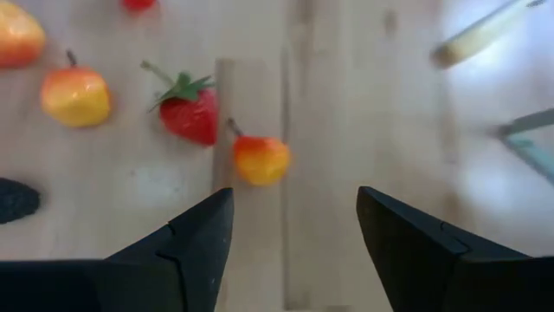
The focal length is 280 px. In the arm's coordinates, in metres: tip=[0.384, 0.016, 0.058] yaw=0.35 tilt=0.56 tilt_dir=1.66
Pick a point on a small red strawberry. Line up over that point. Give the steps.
Small red strawberry: at (192, 110)
Going straight down, the gripper lands at: (275, 203)
Gap right in the image ≈ -0.048 m
Gap up in the image ≈ 0.046 m
Image right, in the arm's axes = (cos(yaw), sin(yaw)) = (cos(0.35), sin(0.35)) = (0.939, 0.343)
Image up, in the arm's axes = (-sin(yaw), cos(yaw)) = (-0.343, 0.939)
Move = gap right × image right + gap up × image up = -0.048 × (0.939, 0.343) + 0.046 × (-0.343, 0.939) = (-0.061, 0.027) m
Goal = tip + move = (0.384, 0.016) + (-0.061, 0.027) = (0.323, 0.043) m
Distance to move = √((-0.061)² + 0.027²) = 0.067 m
Already lined up (within 0.02 m)? 0.067 ≥ 0.02, so no
